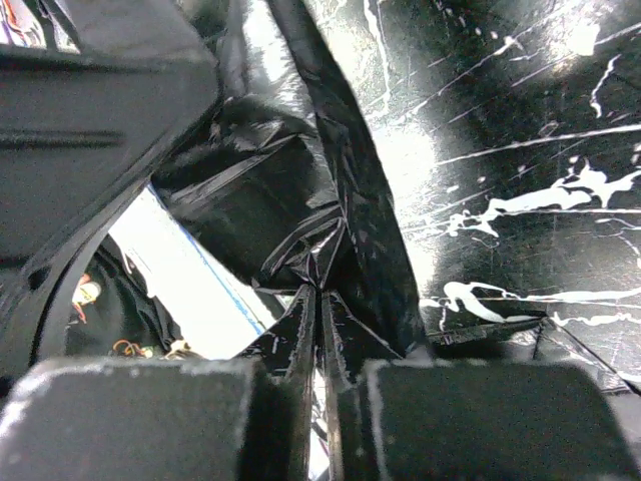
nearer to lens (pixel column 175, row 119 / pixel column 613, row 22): Pixel column 613, row 22.
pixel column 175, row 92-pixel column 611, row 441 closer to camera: Pixel column 611, row 441.
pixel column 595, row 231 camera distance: 0.109 m.
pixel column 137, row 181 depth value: 0.120 m.
